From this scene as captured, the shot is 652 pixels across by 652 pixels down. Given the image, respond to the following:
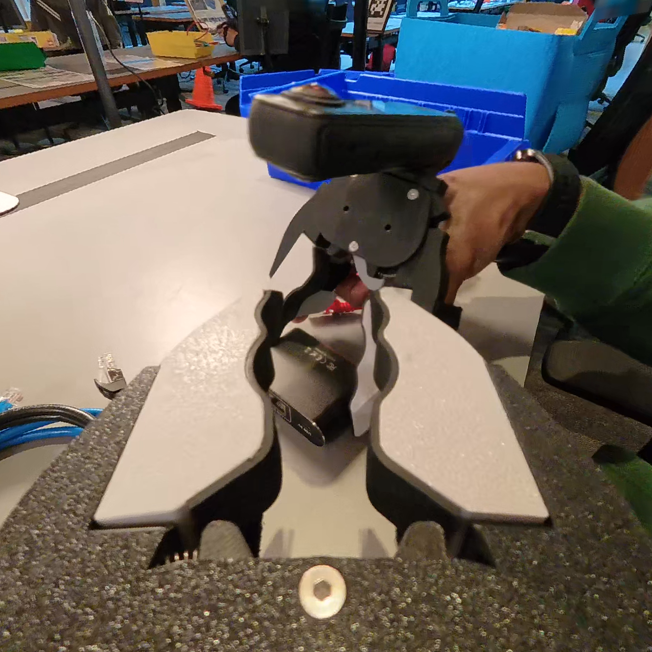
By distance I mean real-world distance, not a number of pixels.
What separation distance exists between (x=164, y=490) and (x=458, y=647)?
0.048 metres

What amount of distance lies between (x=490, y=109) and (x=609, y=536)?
0.591m

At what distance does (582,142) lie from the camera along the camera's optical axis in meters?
1.011

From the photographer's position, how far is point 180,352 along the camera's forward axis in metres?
0.096

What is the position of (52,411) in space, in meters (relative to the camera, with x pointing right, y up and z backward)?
(-0.155, -0.048, -0.223)

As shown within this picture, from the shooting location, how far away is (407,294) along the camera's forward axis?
0.681 feet

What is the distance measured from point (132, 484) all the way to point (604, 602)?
0.072 m

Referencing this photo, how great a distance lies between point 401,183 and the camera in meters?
0.204

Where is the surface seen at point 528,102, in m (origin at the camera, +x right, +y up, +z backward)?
(0.401, 0.447, -0.779)

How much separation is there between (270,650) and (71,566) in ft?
0.104

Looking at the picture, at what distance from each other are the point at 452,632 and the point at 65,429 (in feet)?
0.833

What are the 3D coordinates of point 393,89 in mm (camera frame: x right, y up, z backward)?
(99, 351, -579)

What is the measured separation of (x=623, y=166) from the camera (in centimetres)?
140.3

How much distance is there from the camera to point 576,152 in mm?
1036

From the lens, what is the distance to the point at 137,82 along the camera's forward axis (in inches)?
78.77

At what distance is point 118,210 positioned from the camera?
0.467 metres

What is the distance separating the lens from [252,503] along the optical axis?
7.2cm

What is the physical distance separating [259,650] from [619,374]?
1.583ft
